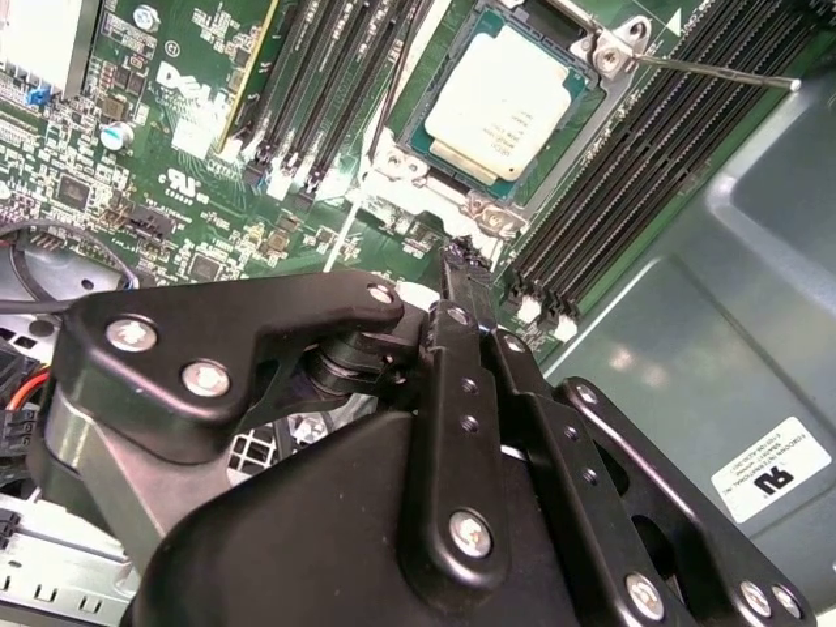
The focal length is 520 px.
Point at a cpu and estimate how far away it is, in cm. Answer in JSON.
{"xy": [504, 111], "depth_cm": 18.6}
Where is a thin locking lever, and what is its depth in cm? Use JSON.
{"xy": [732, 75], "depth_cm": 13.6}
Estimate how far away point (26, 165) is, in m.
0.204
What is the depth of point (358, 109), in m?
0.191
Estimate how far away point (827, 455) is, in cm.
12.9
